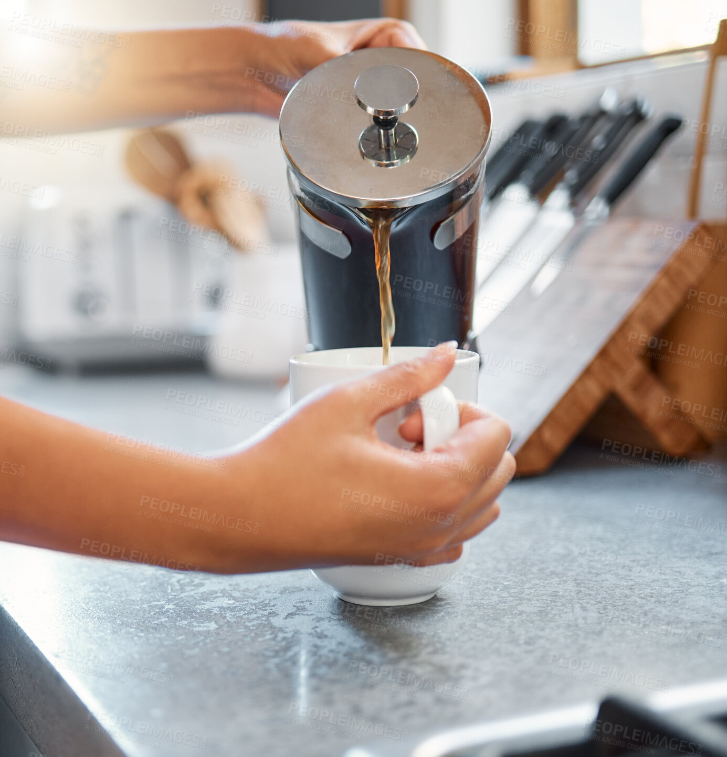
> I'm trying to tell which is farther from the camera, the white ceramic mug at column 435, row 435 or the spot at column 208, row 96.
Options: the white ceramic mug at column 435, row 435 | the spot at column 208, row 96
the spot at column 208, row 96
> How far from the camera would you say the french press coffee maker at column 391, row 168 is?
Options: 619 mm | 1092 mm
619 mm
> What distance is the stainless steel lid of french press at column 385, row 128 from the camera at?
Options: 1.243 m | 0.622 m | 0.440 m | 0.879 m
0.622 m
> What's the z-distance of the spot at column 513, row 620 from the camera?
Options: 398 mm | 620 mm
620 mm
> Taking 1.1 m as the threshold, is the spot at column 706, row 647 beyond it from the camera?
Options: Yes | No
No
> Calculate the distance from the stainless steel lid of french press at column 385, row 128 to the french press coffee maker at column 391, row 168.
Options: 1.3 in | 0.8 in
0.8 in
